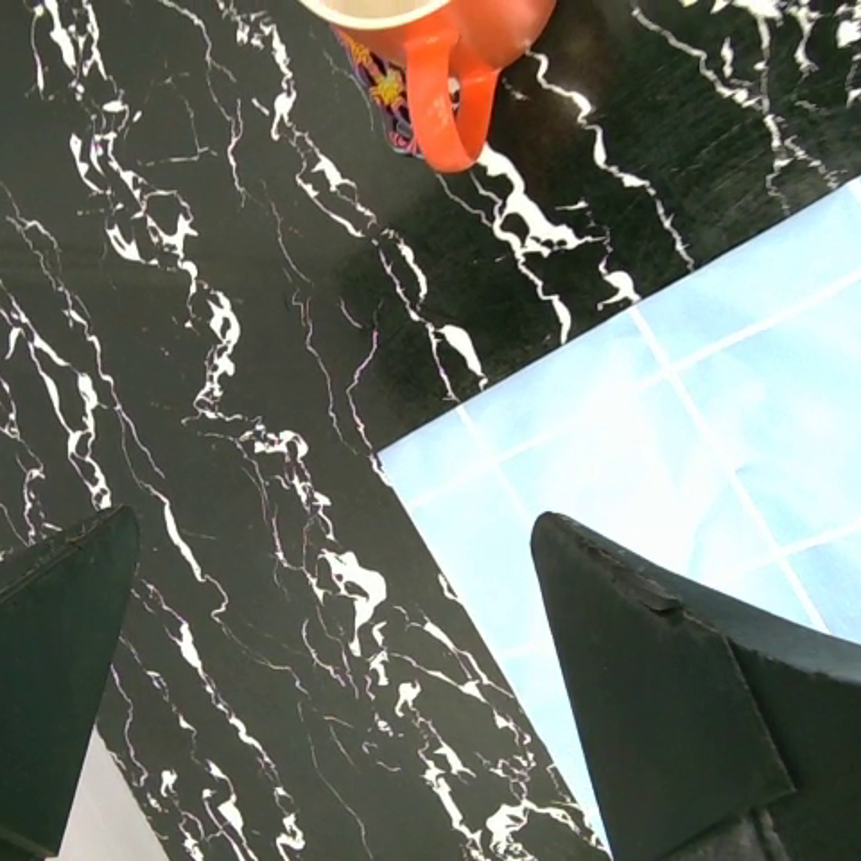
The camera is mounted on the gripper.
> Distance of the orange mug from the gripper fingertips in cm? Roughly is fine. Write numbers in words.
Fifteen centimetres.
